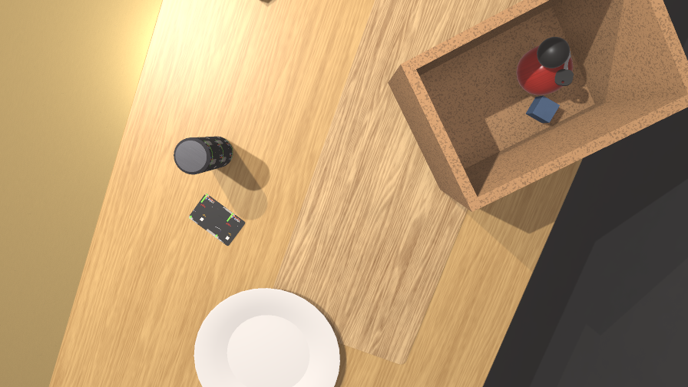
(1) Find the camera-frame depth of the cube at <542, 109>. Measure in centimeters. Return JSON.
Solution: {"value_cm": 73.9}
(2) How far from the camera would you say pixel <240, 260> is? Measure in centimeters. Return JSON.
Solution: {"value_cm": 82.2}
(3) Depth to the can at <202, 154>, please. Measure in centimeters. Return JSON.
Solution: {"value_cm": 66.4}
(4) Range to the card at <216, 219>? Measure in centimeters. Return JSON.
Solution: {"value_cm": 81.3}
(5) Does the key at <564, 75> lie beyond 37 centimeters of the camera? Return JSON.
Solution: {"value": true}
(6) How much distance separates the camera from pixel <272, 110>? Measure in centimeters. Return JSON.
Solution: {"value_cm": 78.5}
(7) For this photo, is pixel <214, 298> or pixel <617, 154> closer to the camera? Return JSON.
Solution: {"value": "pixel <214, 298>"}
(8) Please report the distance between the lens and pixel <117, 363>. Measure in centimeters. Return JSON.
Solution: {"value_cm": 85.4}
